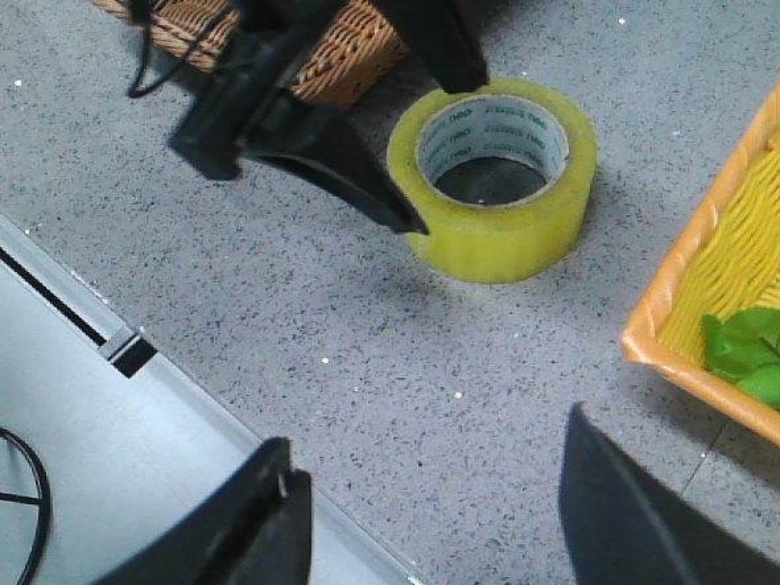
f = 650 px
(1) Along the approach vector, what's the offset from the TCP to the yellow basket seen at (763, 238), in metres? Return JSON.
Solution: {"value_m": 0.217}
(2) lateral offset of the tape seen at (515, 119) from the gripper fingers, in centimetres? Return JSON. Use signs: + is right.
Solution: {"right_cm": 5.1}
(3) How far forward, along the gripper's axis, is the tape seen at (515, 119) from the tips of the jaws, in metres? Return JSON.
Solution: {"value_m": 0.292}
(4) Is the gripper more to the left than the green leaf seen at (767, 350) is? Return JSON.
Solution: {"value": true}
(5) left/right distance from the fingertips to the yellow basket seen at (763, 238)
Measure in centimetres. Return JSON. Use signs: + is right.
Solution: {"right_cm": 16.6}
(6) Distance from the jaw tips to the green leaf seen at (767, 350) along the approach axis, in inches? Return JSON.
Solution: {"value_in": 6.1}
